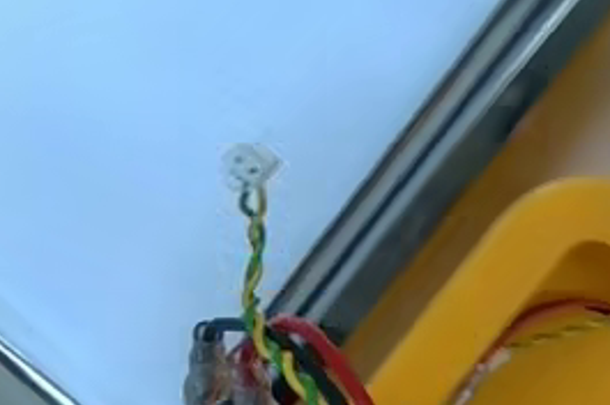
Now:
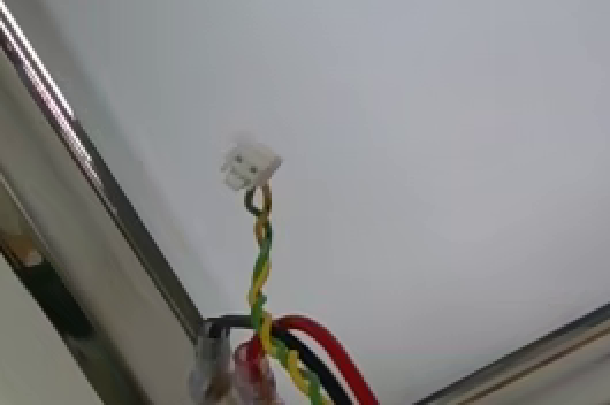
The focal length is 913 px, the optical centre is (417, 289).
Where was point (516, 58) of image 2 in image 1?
[173, 36]
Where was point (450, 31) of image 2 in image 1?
[113, 37]
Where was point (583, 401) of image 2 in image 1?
[325, 296]
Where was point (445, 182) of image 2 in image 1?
[164, 162]
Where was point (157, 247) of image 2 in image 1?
out of view
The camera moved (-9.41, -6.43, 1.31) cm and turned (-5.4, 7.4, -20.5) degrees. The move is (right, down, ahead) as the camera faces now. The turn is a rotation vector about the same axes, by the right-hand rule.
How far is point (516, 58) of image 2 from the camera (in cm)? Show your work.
Match in image 1: (173, 36)
Lens distortion: small
Corrected for the turn = (173, 36) rotated by (5.4, -7.4, 20.5) degrees = (163, -167)
Shift in x = 163 - 516 = -353 px
Pixels from centre = 163 - 417 = -254 px
Depth = (focal length * move right - pixels from centre * move ahead) / shift = (913 * (-9.41) - (-254) * 1.31) / (-353) = (-8591.33 - (-332.74)) / (-353) = -8258.59 / (-353) = 23.4 cm
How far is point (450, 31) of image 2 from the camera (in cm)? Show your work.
Match in image 1: (113, 37)
Lens distortion: small
Corrected for the turn = (113, 37) rotated by (5.4, -7.4, 20.5) degrees = (99, -193)
Shift in x = 99 - 450 = -351 px
Pixels from centre = 99 - 417 = -318 px
Depth = (focal length * move right - pixels from centre * move ahead) / shift = (913 * (-9.41) - (-318) * 1.31) / (-351) = (-8591.33 - (-416.58)) / (-351) = -8174.75 / (-351) = 23.3 cm
